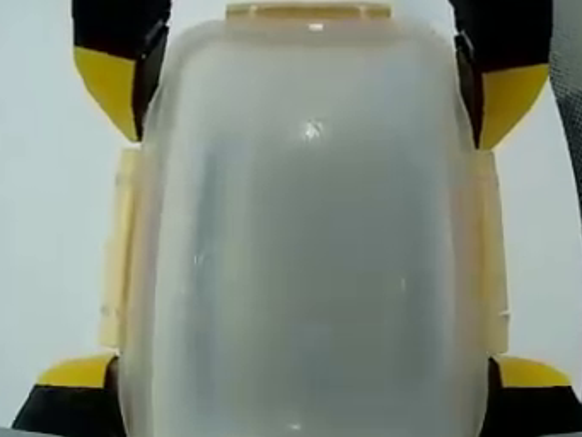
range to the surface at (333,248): 147mm.
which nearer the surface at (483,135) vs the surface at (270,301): The surface at (483,135).
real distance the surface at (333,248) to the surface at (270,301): 34mm.
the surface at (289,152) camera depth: 156mm.
